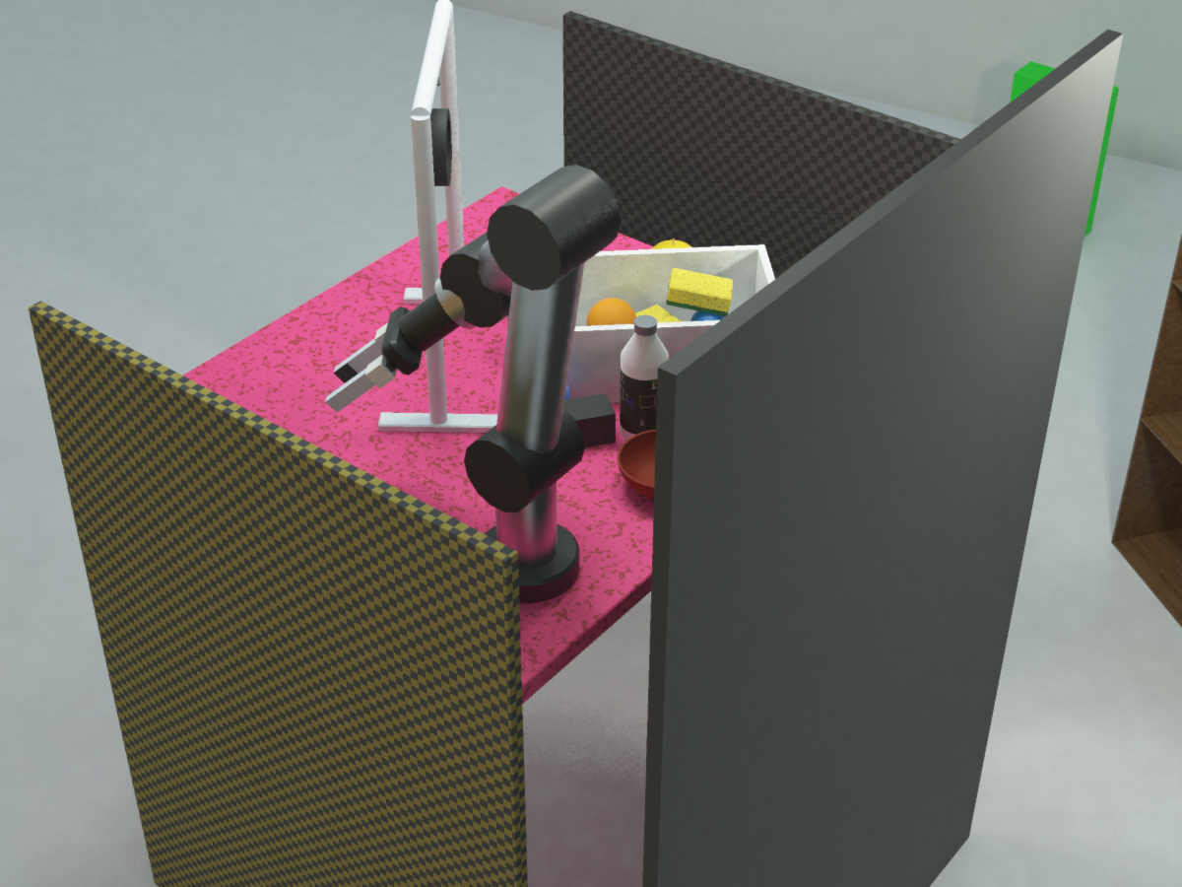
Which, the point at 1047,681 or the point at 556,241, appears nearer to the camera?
the point at 556,241

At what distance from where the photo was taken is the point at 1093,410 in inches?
157.09

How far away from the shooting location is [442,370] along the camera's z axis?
236.9cm

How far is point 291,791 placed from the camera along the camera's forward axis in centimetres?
246.6

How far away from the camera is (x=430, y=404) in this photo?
2.401 meters

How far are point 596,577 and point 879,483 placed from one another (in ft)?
1.186

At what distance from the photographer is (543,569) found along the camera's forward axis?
2.147 metres

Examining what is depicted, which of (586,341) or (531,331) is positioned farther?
(586,341)

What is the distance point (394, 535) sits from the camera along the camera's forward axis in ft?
6.552

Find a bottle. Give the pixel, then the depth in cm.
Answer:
(640,377), 233.7 cm

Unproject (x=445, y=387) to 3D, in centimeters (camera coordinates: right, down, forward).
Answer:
(-19.2, -7.4, 239.3)

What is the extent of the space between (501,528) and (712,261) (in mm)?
638

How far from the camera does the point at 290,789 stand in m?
2.465

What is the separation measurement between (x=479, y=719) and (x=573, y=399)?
0.509m

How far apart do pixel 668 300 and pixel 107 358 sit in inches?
30.19

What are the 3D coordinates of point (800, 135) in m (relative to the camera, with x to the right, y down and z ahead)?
(0.318, -0.467, 2.748)

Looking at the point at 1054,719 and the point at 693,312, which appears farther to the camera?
the point at 1054,719

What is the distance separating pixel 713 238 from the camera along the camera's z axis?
2.962 metres
